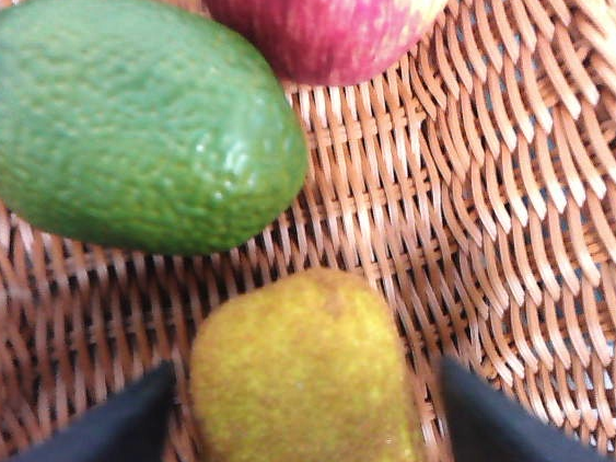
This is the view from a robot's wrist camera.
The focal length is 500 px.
**Question:** How far to the side of the end effector does the red-yellow apple at (x=327, y=27) lie, in centimeters?
**Answer:** Right: 0.4 cm.

**Question:** If the hand keeps moving straight where it points, how far until the fingertips are level with the basket at (x=520, y=208)?
(1) 2.1 cm (2) 1.4 cm (3) 3.1 cm
**Answer:** (3)

**Question:** how far left or right do the fingers have to go to be in line with the basket at (x=520, y=208)
(1) left: 5.9 cm (2) right: 5.9 cm
**Answer:** (2)

**Question:** left/right + up/down from the gripper's centerline to the green fruit at (x=124, y=122)
(1) left: 3.8 cm, down: 6.0 cm (2) right: 3.8 cm, down: 6.0 cm (3) right: 3.8 cm, up: 6.0 cm (4) left: 3.8 cm, up: 6.0 cm
**Answer:** (4)

**Question:** How far above or below the gripper's pointing line is the red-yellow apple at (x=327, y=27) in the wrist camera image?
(1) up: 7.9 cm (2) down: 7.9 cm
**Answer:** (1)

**Question:** How far from the tips of my gripper is the golden oval fruit at (x=306, y=393), in centimeters?
**Answer:** 2.3 cm.

